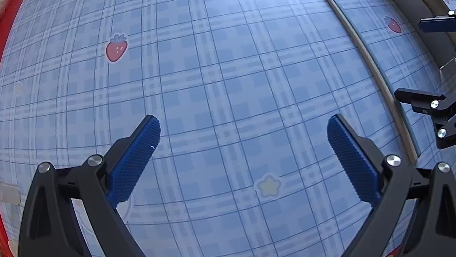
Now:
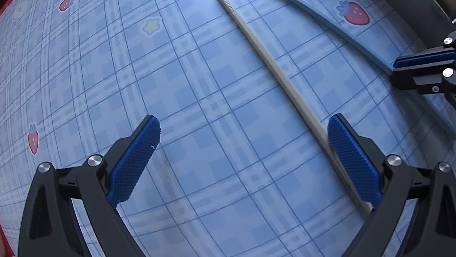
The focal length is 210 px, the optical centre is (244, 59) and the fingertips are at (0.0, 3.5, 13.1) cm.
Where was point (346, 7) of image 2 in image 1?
[389, 20]
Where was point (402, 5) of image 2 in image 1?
[420, 29]
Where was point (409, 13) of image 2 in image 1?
[424, 35]
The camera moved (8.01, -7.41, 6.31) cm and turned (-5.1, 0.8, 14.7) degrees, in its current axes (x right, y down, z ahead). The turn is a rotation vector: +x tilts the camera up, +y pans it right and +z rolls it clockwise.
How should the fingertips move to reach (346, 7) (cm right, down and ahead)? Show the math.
Same point in image 1: (389, 20)
Lens distortion: too large to triangulate
Estimated depth ≈ 15.8 cm
Right of the camera ≈ 8.7 cm
Down from the camera ≈ -4.3 cm
From the fingertips = (right, down, depth) - fingertips = (8.7, -4.3, 15.8) - (0.0, 3.5, 13.1) = (8.7, -7.8, 2.7) cm
Between the fingers? no
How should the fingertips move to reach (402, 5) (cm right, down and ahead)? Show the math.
Same point in image 1: (420, 29)
Lens distortion: too large to triangulate
Estimated depth ≈ 14.6 cm
Right of the camera ≈ 14.4 cm
Down from the camera ≈ -4.9 cm
From the fingertips = (right, down, depth) - fingertips = (14.4, -4.9, 14.6) - (0.0, 3.5, 13.1) = (14.4, -8.4, 1.5) cm
Between the fingers? no
